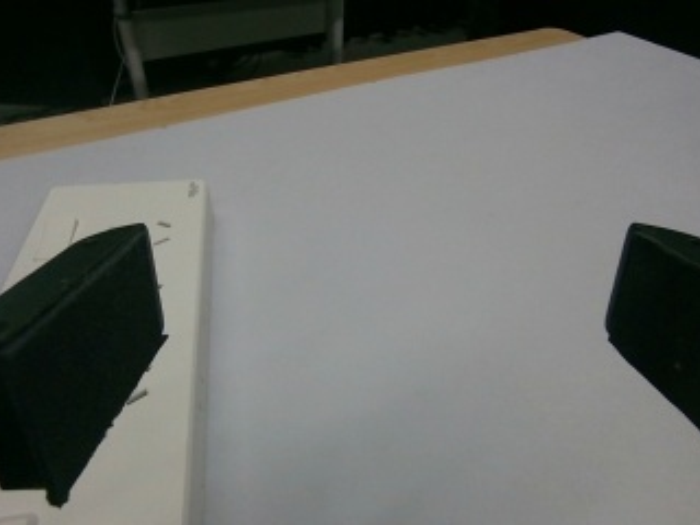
The estimated depth of the spot at pixel (451, 364) from the camera is 22.6 cm.
The estimated depth of the spot at pixel (42, 232) from the camera is 24.2 cm.
The estimated depth of the spot at pixel (27, 97) from the camera is 160.7 cm.
The estimated depth of the spot at pixel (565, 458) from the camera is 19.3 cm.
